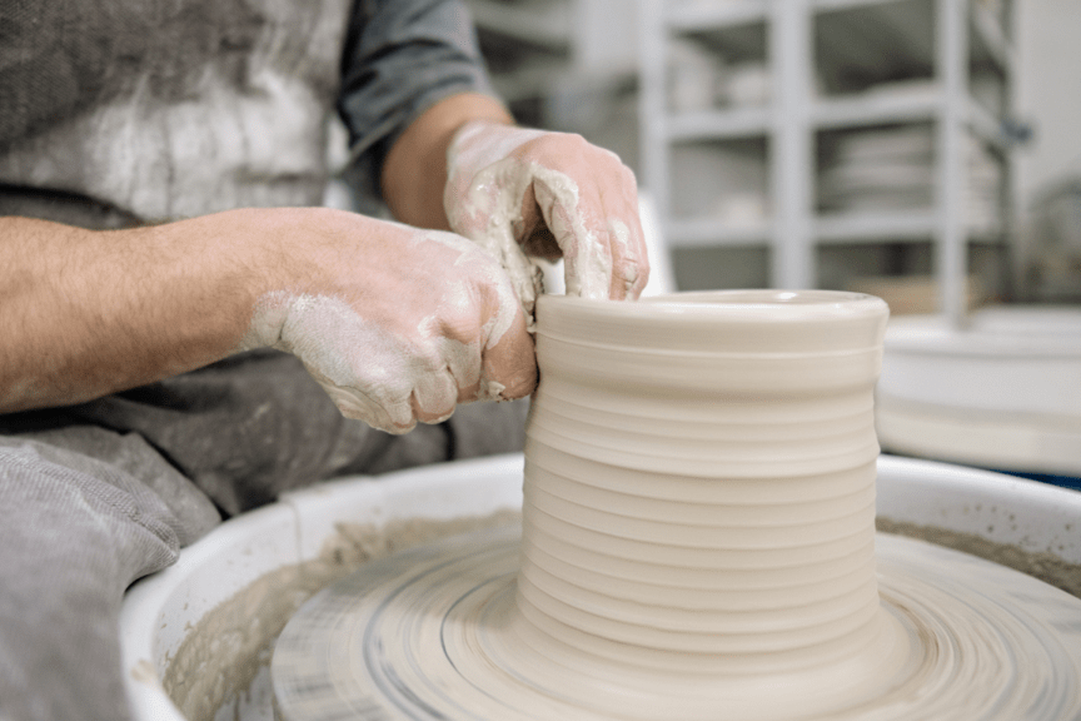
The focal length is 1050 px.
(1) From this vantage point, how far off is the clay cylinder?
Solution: 50.6 centimeters
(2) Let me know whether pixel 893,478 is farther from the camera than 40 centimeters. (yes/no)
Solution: Yes
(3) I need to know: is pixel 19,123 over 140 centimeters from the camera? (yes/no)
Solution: No
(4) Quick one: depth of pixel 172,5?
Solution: 73.4 centimeters
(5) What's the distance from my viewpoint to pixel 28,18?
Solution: 67.4 centimeters
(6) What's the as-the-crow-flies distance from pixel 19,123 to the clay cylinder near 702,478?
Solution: 49.8 centimeters
